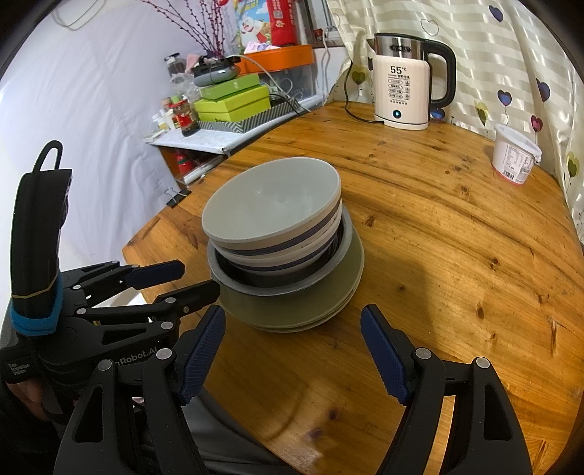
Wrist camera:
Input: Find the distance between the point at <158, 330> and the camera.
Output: Approximately 9.4cm.
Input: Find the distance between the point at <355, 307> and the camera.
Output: Approximately 19.9cm.
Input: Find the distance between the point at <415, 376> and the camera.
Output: Approximately 6.3cm.
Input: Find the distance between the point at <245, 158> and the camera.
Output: Approximately 42.9cm.
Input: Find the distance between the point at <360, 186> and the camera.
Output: Approximately 30.7cm.
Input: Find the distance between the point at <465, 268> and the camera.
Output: Approximately 19.4cm.
